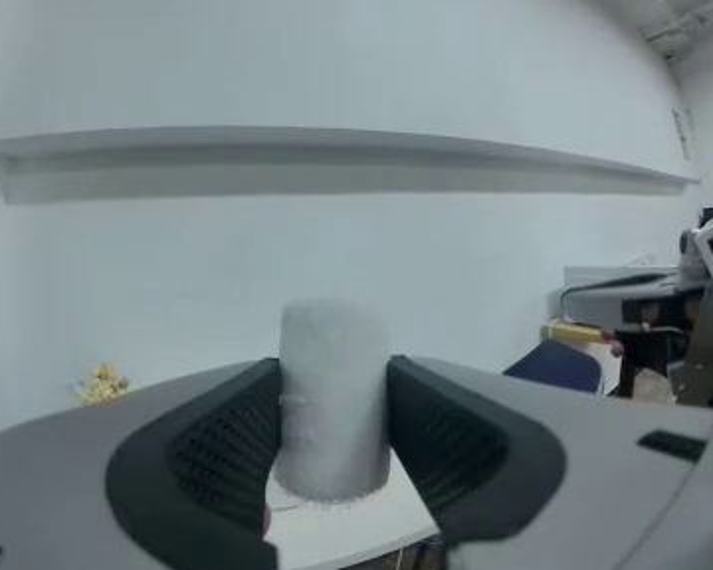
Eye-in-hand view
In this image, the depth of the surface at (212, 317) is roughly 80.0 cm.
Looking through the camera, the surface at (329, 442) is about 11.3 cm away.
From the camera, the surface at (286, 149) is more distant than the surface at (157, 86) by 30.2 cm.
The camera is separated from the surface at (452, 287) by 110.6 cm.
